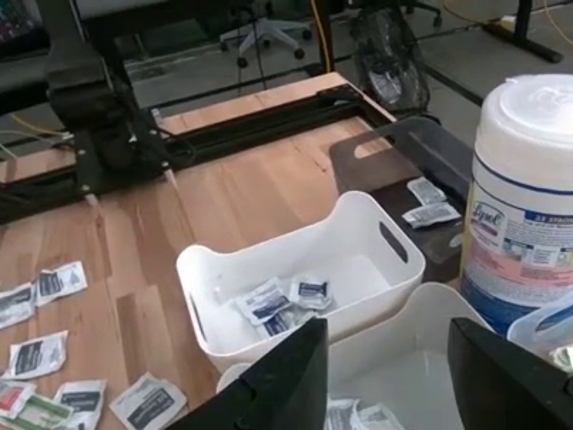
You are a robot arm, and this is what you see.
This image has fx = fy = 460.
EE-frame vertical error the green-and-white strip packet near 46,415 (centimetres): down: 21.2
sideways move to the tall white canister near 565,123 (centimetres): right: 12.0
range to the green-and-white strip packet near 46,415 (centimetres): 39.5
required vertical fingertip shift to the tall white canister, wrist frame (centimetres): up: 3.3
the green-and-white strip packet near 46,415 left-right relation to gripper: left
